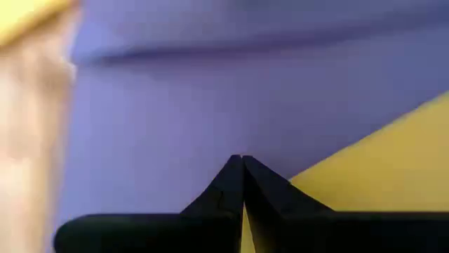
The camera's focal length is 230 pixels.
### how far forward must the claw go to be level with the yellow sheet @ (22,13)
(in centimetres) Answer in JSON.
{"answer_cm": 16}

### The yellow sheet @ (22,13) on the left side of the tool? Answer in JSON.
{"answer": true}

